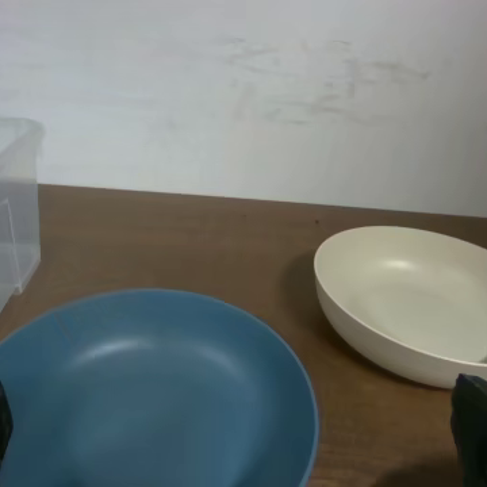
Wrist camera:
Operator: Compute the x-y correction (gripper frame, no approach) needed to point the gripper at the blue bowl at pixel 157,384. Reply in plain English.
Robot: To line the gripper up with the blue bowl at pixel 157,384 in its own frame, it should move 4.7 centimeters to the left and 15.8 centimeters down.
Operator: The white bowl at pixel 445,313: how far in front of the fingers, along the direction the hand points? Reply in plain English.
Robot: The gripper's remaining advance to be level with the white bowl at pixel 445,313 is 28.2 centimeters.
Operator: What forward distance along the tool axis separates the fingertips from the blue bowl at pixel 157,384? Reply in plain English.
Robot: Counting only the direction the gripper points, the blue bowl at pixel 157,384 is ahead of the jaw tips by 17.7 centimeters.
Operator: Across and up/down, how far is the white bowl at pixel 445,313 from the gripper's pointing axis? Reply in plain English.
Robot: Aligning the claw with the white bowl at pixel 445,313 in the tool frame takes 21.4 centimeters to the right and 16.5 centimeters down.
